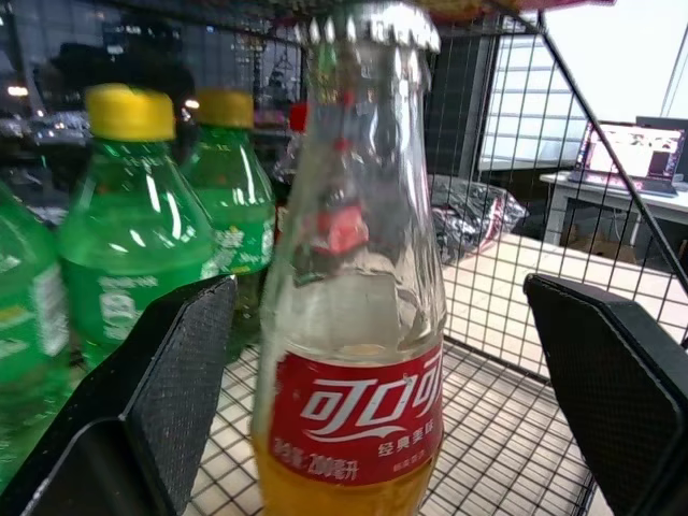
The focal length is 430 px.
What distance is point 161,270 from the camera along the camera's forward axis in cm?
16.7

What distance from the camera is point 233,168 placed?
234mm

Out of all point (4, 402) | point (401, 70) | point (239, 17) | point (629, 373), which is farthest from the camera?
point (239, 17)

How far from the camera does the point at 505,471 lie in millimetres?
213

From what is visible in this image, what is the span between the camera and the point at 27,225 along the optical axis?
15.4 cm

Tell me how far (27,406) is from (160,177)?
10.1 cm

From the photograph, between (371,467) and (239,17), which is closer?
(371,467)

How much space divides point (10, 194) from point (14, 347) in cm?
5.7

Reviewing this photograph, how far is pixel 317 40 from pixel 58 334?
0.484ft

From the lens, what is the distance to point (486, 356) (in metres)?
0.312

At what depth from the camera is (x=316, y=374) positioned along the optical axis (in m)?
0.099

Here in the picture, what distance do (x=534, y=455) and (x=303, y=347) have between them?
18.9cm

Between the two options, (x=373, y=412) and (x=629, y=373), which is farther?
(x=373, y=412)

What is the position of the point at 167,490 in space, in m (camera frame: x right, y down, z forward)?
(-0.027, 0.035, 0.063)

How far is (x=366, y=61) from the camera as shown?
0.294ft

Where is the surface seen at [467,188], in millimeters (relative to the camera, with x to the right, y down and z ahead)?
(157, -91, 547)

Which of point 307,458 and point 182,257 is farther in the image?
point 182,257

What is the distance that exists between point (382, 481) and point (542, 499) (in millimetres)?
136

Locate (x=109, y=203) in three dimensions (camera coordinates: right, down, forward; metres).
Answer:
(-0.091, -0.021, 0.161)

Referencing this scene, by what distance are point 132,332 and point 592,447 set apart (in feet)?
0.263

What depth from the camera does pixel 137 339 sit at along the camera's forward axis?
6.8cm

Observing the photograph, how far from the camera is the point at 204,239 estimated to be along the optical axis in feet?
0.605

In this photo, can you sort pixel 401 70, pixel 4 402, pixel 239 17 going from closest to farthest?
pixel 401 70 < pixel 4 402 < pixel 239 17
